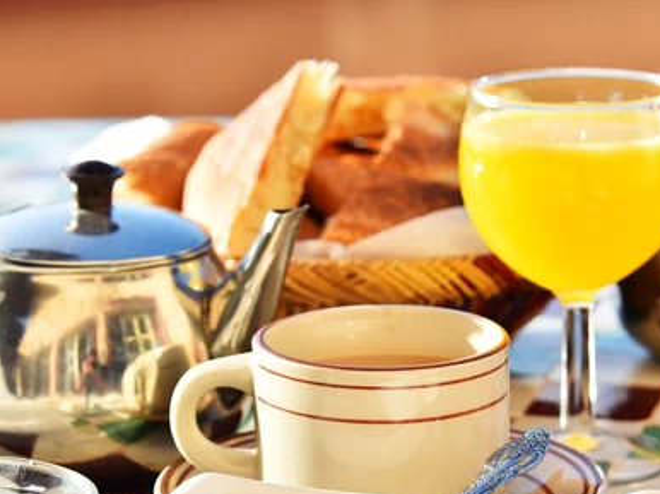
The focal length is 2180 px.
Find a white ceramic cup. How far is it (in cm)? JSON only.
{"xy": [361, 402], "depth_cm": 71.0}
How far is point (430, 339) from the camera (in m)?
0.772
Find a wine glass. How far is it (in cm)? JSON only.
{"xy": [578, 209], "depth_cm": 84.5}
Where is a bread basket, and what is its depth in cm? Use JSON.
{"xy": [414, 286], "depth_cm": 87.8}
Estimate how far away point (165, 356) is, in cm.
79.7
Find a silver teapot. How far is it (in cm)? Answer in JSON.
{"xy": [79, 325], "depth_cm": 78.5}
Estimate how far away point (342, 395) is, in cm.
71.1
